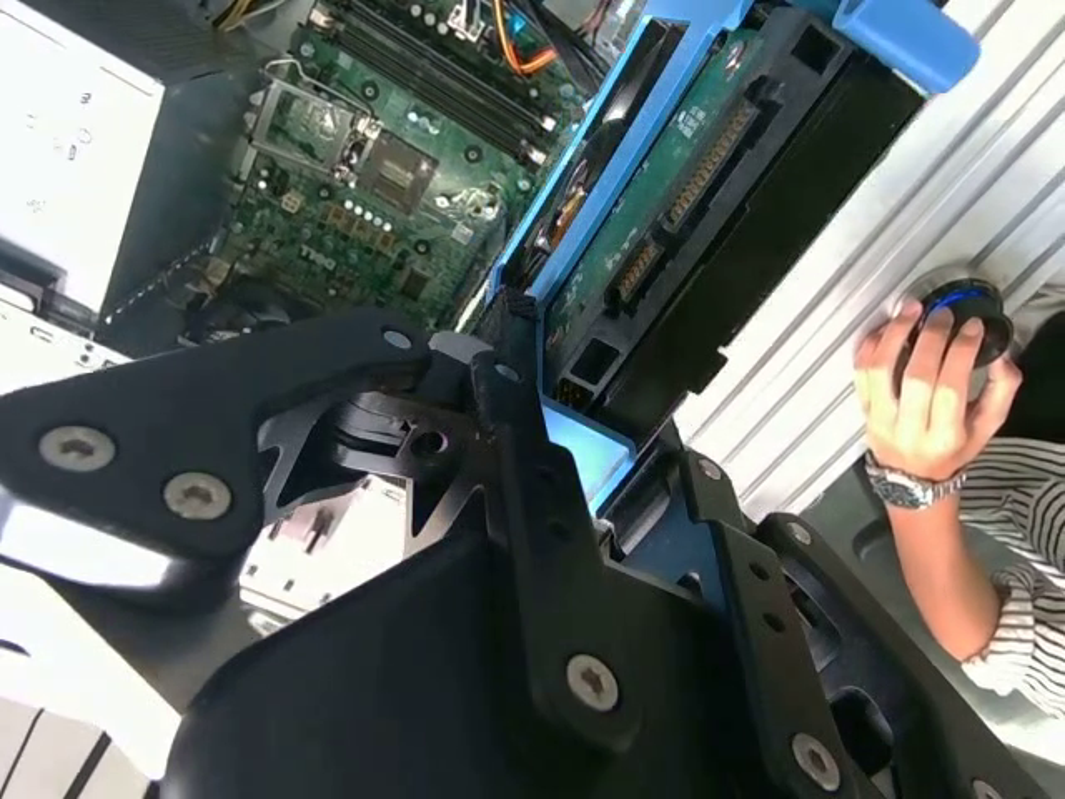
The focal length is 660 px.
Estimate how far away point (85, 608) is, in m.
0.061
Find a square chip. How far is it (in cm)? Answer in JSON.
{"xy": [396, 173], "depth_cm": 43.9}
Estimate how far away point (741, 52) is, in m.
0.115
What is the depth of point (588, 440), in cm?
13.1
